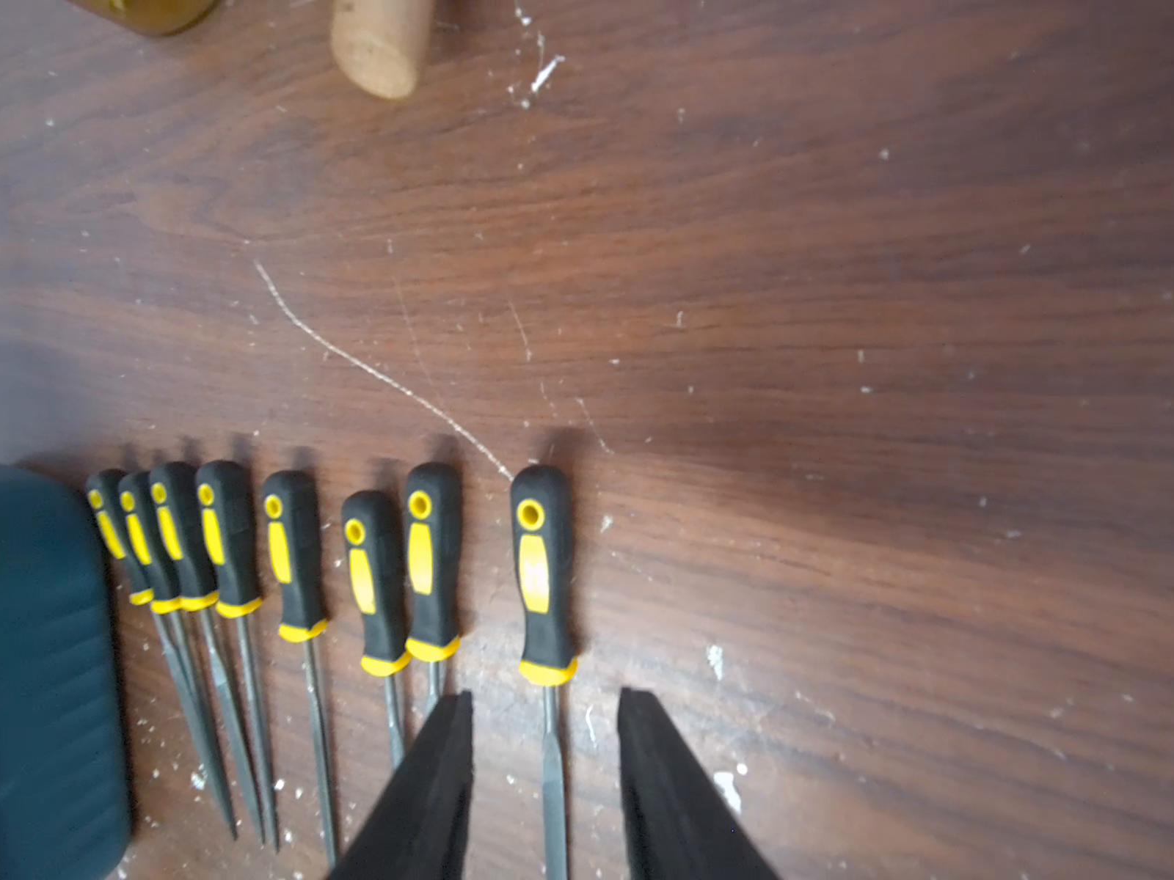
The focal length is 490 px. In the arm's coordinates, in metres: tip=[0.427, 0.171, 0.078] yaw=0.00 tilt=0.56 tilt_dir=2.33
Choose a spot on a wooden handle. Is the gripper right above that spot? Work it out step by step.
Wooden handle: at (377, 28)
Going straight down, the gripper lands at: (616, 610)
Offset right in the image ≈ -0.053 m
Offset up in the image ≈ 0.144 m
Image right, in the arm's axes = (cos(yaw), sin(yaw)) = (cos(0.00), sin(0.00)) = (1.000, 0.000)
Image up, in the arm's axes = (-sin(yaw), cos(yaw)) = (0.000, 1.000)
Move = offset right × image right + offset up × image up = -0.053 × (1.000, 0.000) + 0.144 × (0.000, 1.000) = (-0.053, 0.144) m
Goal = tip + move = (0.427, 0.171) + (-0.053, 0.144) = (0.374, 0.315) m
Length of the move = √((-0.053)² + 0.144²) = 0.153 m
Lined up (within 0.02 m)? 0.153 ≥ 0.02, so no
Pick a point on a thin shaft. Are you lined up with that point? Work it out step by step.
Thin shaft: at (313, 686)
Going straight down, the gripper lands at: (616, 610)
Offset right in the image ≈ -0.124 m
Offset up in the image ≈ -0.051 m
Image right, in the arm's axes = (cos(yaw), sin(yaw)) = (cos(0.00), sin(0.00)) = (1.000, 0.000)
Image up, in the arm's axes = (-sin(yaw), cos(yaw)) = (0.000, 1.000)
Move = offset right × image right + offset up × image up = -0.124 × (1.000, 0.000) + (-0.051) × (0.000, 1.000) = (-0.124, -0.051) m
Goal = tip + move = (0.427, 0.171) + (-0.124, -0.051) = (0.303, 0.120) m
Length of the move = √((-0.124)² + (-0.051)²) = 0.134 m
Lined up (within 0.02 m)? 0.134 ≥ 0.02, so no
